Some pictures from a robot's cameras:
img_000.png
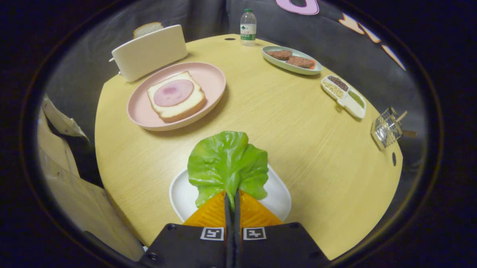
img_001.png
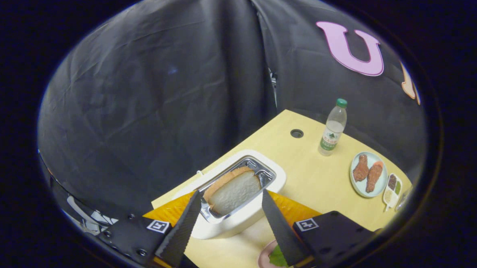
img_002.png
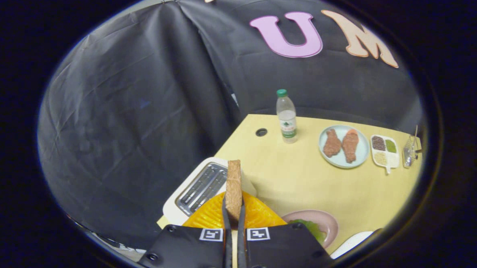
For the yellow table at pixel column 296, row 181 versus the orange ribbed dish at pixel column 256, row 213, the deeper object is the yellow table.
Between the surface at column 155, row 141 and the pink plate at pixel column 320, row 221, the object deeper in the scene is the surface at column 155, row 141.
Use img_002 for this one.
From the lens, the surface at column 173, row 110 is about 57.7 cm away.
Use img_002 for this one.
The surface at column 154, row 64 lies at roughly 44.1 cm from the camera.
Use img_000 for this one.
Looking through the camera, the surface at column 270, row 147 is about 20.4 cm away.
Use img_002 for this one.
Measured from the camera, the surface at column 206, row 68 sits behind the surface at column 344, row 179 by 35.1 cm.
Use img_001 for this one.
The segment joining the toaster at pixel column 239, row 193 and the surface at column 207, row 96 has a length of 47.4 cm.
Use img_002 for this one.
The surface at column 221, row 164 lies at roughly 29.3 cm from the camera.
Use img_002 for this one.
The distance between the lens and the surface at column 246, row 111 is 80.9 cm.
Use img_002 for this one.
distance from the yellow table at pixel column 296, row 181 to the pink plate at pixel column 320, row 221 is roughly 17.1 cm
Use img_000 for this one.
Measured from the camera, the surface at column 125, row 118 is 21.9 cm away.
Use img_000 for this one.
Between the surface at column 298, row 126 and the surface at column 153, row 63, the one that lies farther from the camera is the surface at column 153, row 63.
